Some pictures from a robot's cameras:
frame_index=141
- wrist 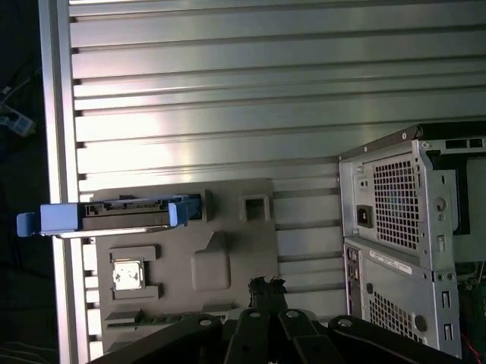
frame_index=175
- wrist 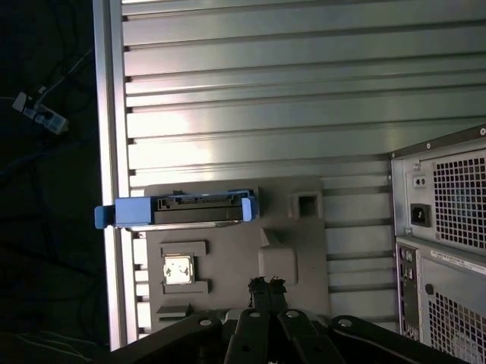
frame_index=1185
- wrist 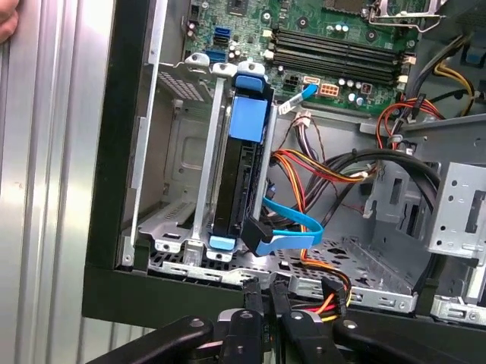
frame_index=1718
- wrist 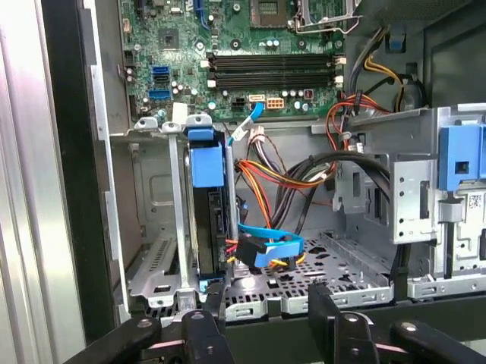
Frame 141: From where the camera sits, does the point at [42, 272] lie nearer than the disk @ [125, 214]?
no
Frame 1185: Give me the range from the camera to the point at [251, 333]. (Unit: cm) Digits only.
10.1
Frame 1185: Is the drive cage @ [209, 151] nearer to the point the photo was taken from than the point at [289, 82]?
yes
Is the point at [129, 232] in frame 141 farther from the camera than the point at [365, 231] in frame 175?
no
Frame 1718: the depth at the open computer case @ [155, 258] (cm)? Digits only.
28.8
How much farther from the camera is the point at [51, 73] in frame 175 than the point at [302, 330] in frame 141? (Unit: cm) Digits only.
109.7
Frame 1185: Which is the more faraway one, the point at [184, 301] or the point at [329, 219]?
point at [329, 219]
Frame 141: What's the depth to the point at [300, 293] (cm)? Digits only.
37.1
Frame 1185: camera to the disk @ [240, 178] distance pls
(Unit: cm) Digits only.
20.1
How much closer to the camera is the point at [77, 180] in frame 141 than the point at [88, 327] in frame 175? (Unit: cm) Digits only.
82.5
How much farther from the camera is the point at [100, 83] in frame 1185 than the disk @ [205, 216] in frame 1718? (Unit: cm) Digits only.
13.1
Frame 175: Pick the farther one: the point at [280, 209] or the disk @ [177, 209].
point at [280, 209]
